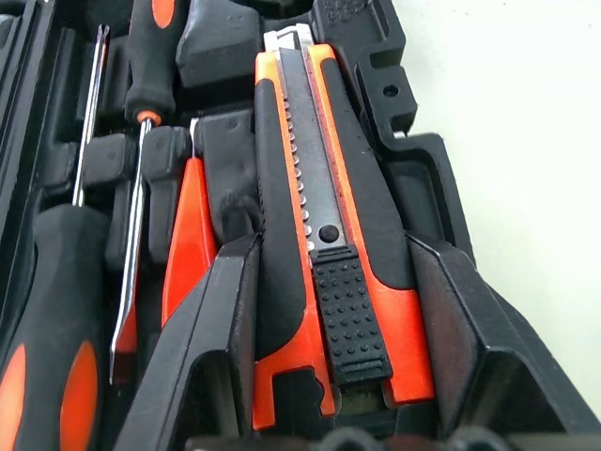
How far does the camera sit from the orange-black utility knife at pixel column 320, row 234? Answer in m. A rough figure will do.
0.10 m
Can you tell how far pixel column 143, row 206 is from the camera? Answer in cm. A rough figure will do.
12 cm
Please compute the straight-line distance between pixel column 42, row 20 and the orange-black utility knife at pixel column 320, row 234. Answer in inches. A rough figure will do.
6 in
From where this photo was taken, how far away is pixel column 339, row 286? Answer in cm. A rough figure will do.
9 cm
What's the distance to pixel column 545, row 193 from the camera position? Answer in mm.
127 mm
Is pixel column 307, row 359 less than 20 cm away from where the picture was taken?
yes
